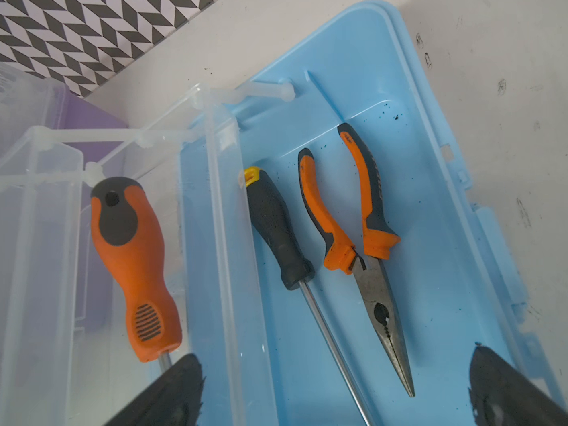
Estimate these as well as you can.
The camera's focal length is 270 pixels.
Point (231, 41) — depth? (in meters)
0.319
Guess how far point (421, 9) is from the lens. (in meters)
0.200
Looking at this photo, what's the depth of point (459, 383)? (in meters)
0.142
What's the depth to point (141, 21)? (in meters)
0.392
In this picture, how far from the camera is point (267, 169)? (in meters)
0.235
